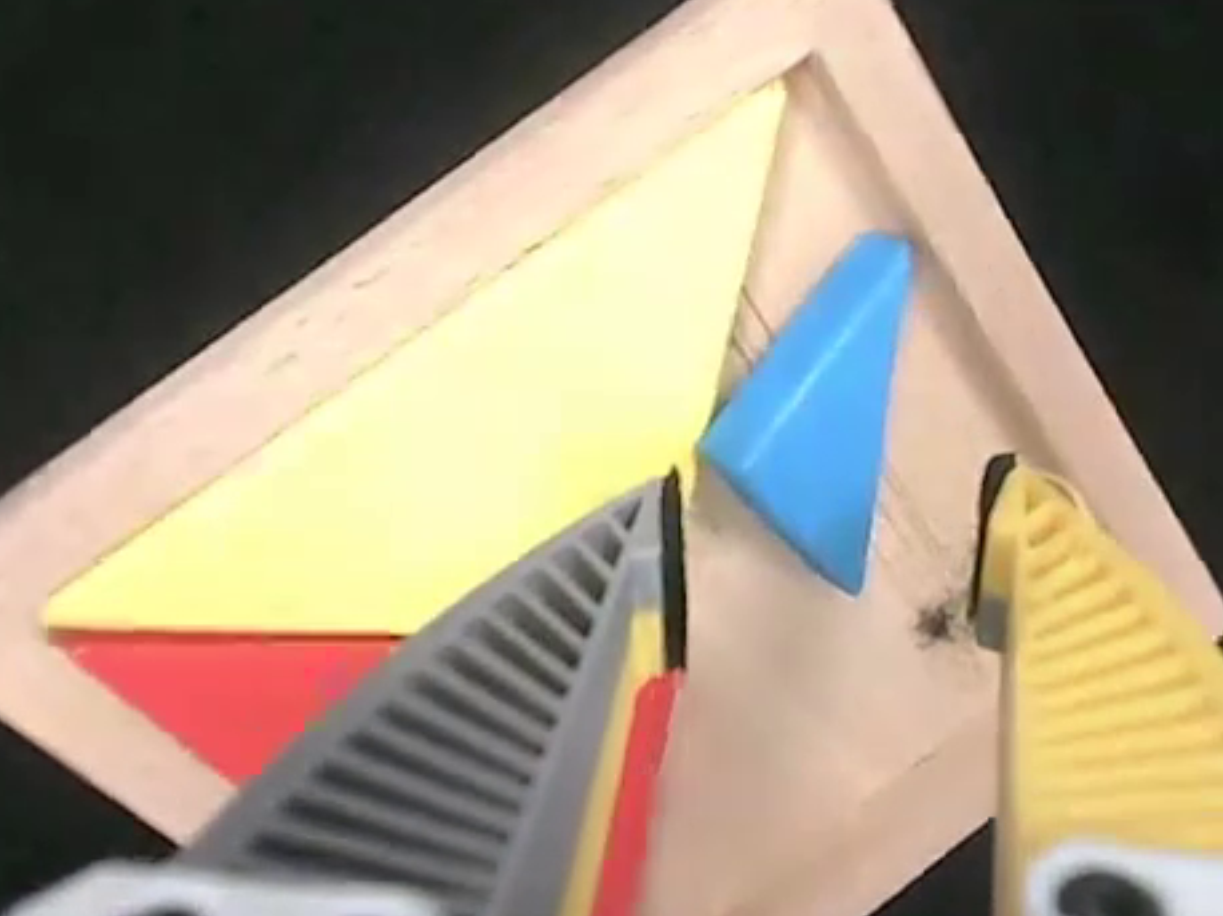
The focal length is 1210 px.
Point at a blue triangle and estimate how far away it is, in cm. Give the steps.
Position in the image: (794, 441)
Endpoints: (739, 392), (884, 415)
Apparent size = √((884 − 739)² + (415 − 392)²) = 147 px
True size ≈ 1.9 cm
Depth = focal length × true size ÷ apparent size = 1210 × 1.9 ÷ 147 = 15.6 cm
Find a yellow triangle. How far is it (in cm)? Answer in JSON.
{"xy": [564, 385], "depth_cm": 14.5}
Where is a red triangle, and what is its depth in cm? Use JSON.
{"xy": [236, 695], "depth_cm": 14.5}
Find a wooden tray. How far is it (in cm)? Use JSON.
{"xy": [831, 759], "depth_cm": 17.8}
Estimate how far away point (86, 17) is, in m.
0.121
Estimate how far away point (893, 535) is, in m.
0.169
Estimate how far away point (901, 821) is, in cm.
18.4
